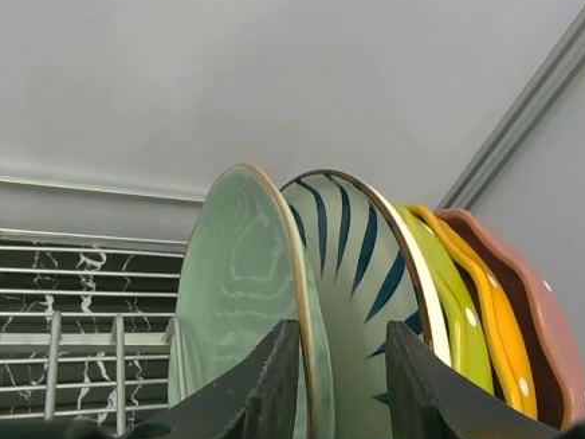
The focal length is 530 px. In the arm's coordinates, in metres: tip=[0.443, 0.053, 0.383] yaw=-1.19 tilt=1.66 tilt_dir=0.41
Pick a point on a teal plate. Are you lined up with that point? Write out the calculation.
Teal plate: pixel (248, 279)
Going straight down, the gripper lands at: (334, 343)
Error right in the picture ≈ -0.021 m
Error up in the picture ≈ 0.061 m
Picture right, in the arm's axes = (cos(yaw), sin(yaw)) = (cos(-1.19), sin(-1.19)) = (0.372, -0.928)
Picture up, in the arm's axes = (-sin(yaw), cos(yaw)) = (0.928, 0.372)
Move = error right · picture right + error up · picture up = -0.021 · (0.372, -0.928) + 0.061 · (0.928, 0.372) = (0.049, 0.042) m
Target = tip + move = (0.443, 0.053) + (0.049, 0.042) = (0.492, 0.095) m
Length of the move = √(0.049² + 0.042²) = 0.065 m
Lined up (within 0.02 m)? 0.065 ≥ 0.02, so no
